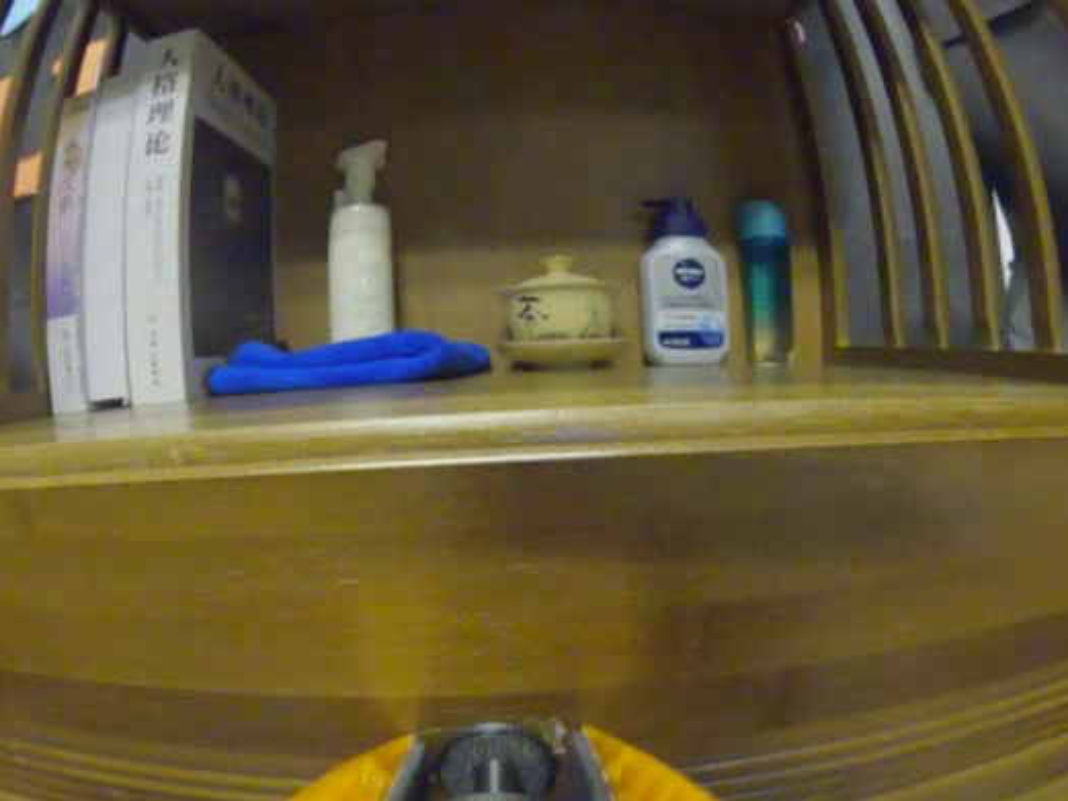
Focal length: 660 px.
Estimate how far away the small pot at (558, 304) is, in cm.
40.5
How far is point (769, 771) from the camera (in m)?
0.13
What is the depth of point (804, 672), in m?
0.13
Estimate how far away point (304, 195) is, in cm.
43.2
